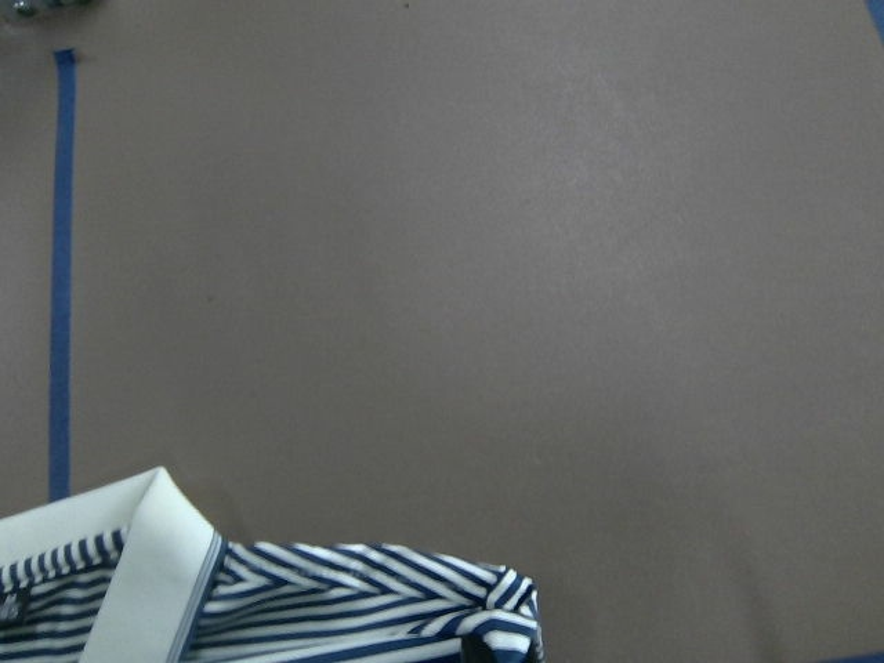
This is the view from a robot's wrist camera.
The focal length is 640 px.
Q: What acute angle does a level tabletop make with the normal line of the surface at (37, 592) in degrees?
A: approximately 83°
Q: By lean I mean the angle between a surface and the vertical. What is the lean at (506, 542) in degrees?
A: approximately 90°
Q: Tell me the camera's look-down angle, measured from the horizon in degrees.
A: approximately 72°
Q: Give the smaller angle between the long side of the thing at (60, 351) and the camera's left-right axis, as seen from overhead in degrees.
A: approximately 80°
